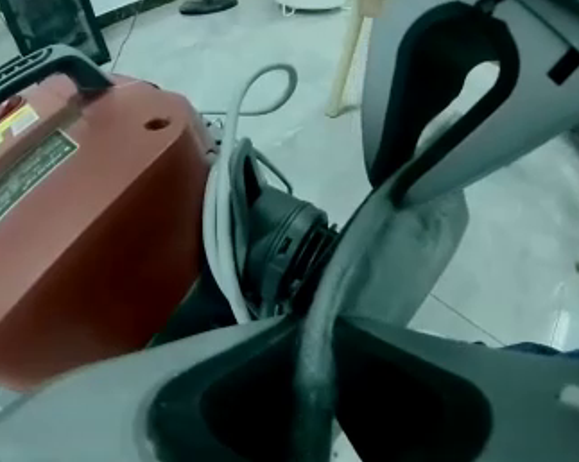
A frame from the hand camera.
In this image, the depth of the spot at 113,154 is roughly 108 mm.
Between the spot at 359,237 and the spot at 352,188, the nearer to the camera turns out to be the spot at 359,237.
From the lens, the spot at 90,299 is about 95 mm away.
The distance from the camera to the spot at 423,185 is 112 mm.
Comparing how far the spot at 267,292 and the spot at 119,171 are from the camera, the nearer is the spot at 119,171.
